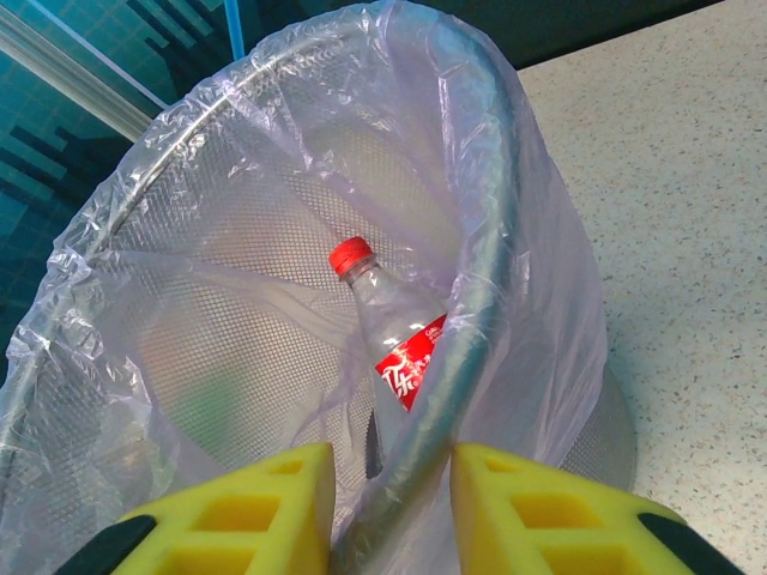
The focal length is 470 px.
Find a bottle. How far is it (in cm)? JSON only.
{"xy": [400, 318], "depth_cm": 32.3}
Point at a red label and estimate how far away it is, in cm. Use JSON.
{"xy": [403, 368], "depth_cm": 30.4}
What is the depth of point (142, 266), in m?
0.274
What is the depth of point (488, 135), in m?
0.116
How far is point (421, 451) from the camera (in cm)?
8.6
